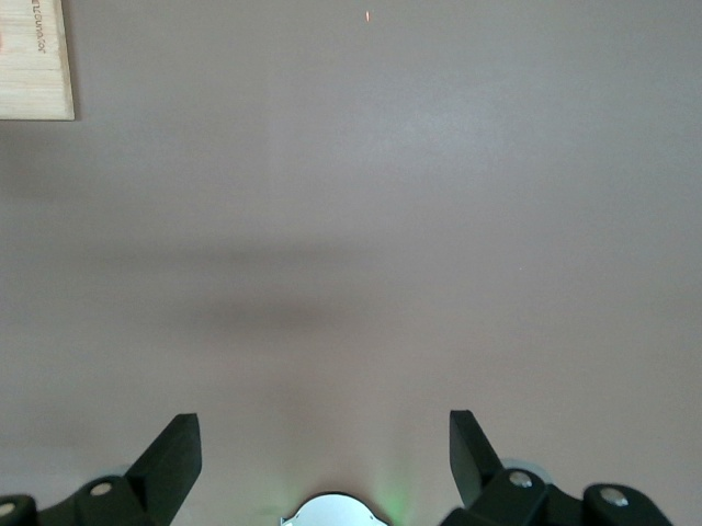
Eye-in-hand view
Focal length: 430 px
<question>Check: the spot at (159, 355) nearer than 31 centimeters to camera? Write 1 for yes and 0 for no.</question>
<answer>0</answer>
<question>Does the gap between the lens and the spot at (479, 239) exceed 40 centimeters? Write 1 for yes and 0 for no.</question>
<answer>1</answer>
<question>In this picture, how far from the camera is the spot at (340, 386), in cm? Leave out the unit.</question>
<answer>66.9</answer>
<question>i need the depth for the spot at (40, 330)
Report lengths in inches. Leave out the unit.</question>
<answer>26.1</answer>
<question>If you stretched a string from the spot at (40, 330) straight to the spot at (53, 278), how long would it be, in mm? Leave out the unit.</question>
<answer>90</answer>
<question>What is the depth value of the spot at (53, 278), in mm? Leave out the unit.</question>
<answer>645</answer>
